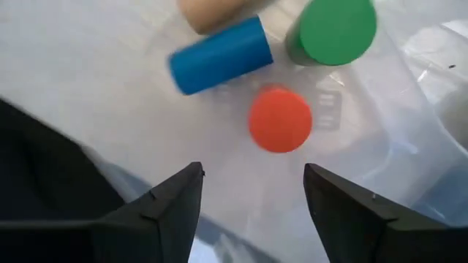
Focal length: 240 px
If the image were flipped horizontally, which would be further left, the orange round block at 280,120 or the tan cylinder at 208,14?
A: the tan cylinder
B: the orange round block
B
If the photo were read like a map with north at the top, which of the orange round block at 280,120 or the tan cylinder at 208,14 would be further north?
A: the tan cylinder
B: the orange round block
A
Would moving the orange round block at 280,120 rightward in the camera view bring it horizontally closer to the tan cylinder at 208,14?
A: yes
B: no
B
